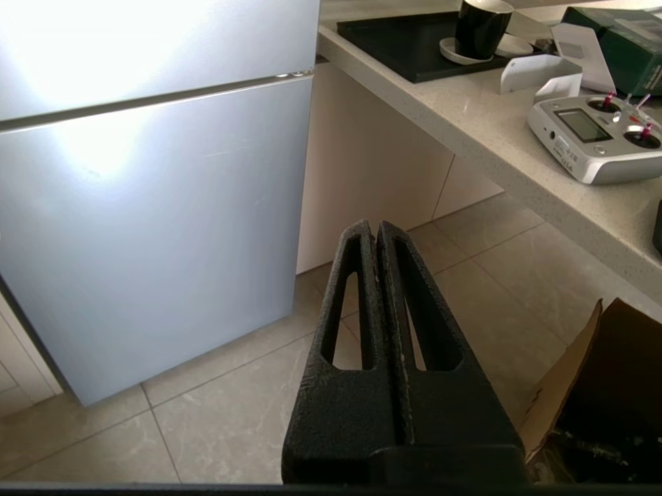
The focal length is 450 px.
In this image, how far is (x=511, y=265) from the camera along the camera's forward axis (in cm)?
167.7

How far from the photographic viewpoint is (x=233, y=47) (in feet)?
2.424

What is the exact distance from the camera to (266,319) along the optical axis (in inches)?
51.78

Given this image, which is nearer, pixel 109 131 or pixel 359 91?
pixel 109 131

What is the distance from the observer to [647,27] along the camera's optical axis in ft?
2.738

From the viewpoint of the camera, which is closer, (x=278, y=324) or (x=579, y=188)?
(x=579, y=188)

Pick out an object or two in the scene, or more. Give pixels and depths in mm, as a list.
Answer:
- open cardboard box (618, 385): 1184 mm
- silver radio controller (605, 138): 593 mm
- dark cup (479, 24): 778 mm
- desk (514, 138): 655 mm

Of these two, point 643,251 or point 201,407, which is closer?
point 643,251

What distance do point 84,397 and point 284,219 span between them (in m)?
0.653

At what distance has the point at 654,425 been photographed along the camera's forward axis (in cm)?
119.2

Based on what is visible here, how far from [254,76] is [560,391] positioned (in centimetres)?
87.5

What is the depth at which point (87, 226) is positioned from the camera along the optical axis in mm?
799

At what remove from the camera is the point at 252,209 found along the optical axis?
996mm

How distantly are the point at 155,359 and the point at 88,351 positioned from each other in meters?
0.185

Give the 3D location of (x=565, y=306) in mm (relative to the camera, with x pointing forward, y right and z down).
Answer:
(1558, 815, 202)

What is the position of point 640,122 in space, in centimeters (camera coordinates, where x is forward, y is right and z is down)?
(61.5, 42.9, -17.5)

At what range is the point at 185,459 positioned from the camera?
108.3 centimetres

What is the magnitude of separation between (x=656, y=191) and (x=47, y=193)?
901 millimetres
